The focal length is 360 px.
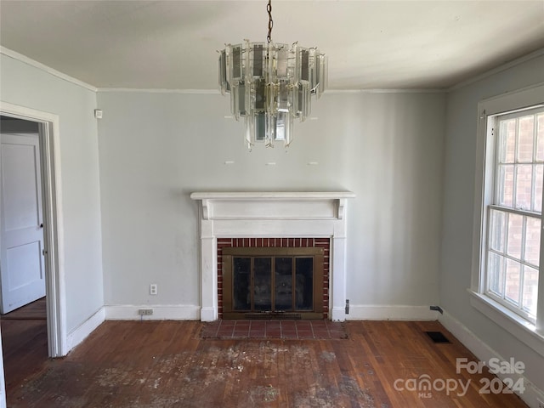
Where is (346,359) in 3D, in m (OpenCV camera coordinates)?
(0.63, 1.31, 3.02)

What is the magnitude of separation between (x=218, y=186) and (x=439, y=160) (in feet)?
7.48

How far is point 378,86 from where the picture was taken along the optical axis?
347 centimetres

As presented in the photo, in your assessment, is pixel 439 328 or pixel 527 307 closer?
pixel 527 307

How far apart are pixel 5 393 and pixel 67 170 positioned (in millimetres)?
1727

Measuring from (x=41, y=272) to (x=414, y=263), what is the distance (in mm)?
4459

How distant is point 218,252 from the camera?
3.78 metres

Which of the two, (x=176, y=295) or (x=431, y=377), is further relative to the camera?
(x=176, y=295)

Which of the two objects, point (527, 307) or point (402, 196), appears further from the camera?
point (402, 196)

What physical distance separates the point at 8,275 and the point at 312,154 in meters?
3.64

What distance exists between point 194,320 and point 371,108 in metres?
2.87

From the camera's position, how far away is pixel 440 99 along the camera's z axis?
11.9ft

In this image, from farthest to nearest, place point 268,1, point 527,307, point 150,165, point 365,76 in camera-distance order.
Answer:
point 150,165 → point 365,76 → point 527,307 → point 268,1

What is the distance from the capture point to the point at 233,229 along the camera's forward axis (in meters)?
3.73

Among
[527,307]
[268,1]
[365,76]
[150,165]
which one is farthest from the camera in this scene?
[150,165]

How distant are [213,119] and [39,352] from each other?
2642 millimetres

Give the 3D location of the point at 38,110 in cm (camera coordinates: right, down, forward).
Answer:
(-175, -70, 270)

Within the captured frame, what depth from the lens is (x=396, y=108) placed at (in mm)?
3648

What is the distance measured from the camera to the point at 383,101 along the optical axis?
3.65 metres

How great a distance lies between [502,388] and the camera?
2.61m

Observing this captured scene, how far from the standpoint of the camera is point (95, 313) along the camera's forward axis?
3643mm

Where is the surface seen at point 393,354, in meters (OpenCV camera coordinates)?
(1.05, 1.30, 3.10)

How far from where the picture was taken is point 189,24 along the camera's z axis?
6.43ft
